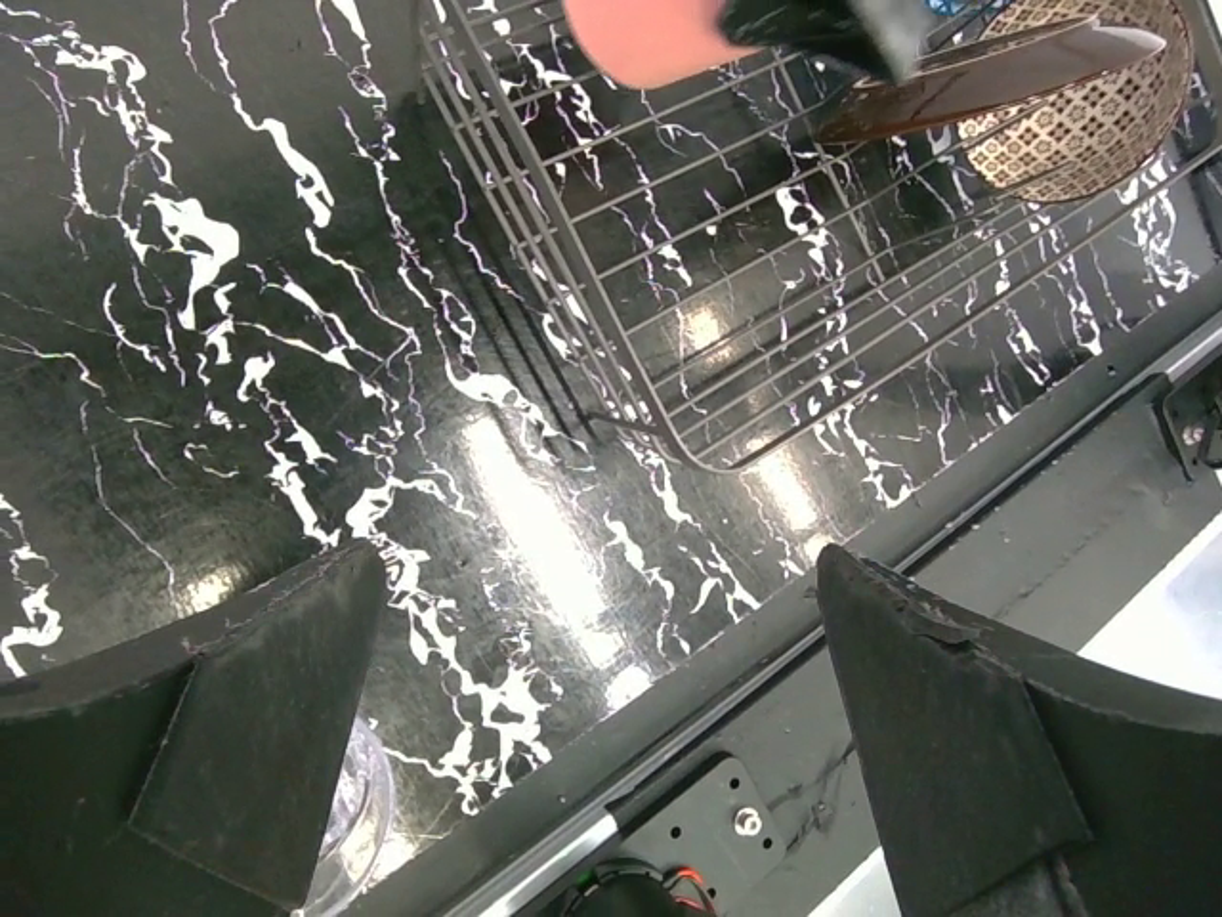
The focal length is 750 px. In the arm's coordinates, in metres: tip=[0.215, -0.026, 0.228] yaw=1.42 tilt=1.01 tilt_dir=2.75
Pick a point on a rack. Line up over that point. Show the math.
Rack: at (718, 272)
Going straight down, the gripper lands at: (444, 545)
Offset right in the picture ≈ 0.146 m
Offset up in the picture ≈ 0.154 m
Picture right, in the arm's axes = (cos(yaw), sin(yaw)) = (cos(1.42), sin(1.42)) = (0.150, 0.989)
Picture up, in the arm's axes = (-sin(yaw), cos(yaw)) = (-0.989, 0.150)
Move = offset right × picture right + offset up × picture up = 0.146 × (0.150, 0.989) + 0.154 × (-0.989, 0.150) = (-0.130, 0.167) m
Goal = tip + move = (0.215, -0.026) + (-0.130, 0.167) = (0.085, 0.141) m
Length of the move = √((-0.130)² + 0.167²) = 0.212 m
Already lined up (within 0.02 m)? 0.212 ≥ 0.02, so no
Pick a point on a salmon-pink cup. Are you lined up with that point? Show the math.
Salmon-pink cup: at (646, 42)
Going straight down, the gripper lands at: (444, 545)
Offset right in the picture ≈ 0.059 m
Offset up in the picture ≈ 0.205 m
Picture right, in the arm's axes = (cos(yaw), sin(yaw)) = (cos(1.42), sin(1.42)) = (0.150, 0.989)
Picture up, in the arm's axes = (-sin(yaw), cos(yaw)) = (-0.989, 0.150)
Move = offset right × picture right + offset up × picture up = 0.059 × (0.150, 0.989) + 0.205 × (-0.989, 0.150) = (-0.194, 0.089) m
Goal = tip + move = (0.215, -0.026) + (-0.194, 0.089) = (0.021, 0.063) m
Length of the move = √((-0.194)² + 0.089²) = 0.213 m
Lined up (within 0.02 m)? 0.213 ≥ 0.02, so no
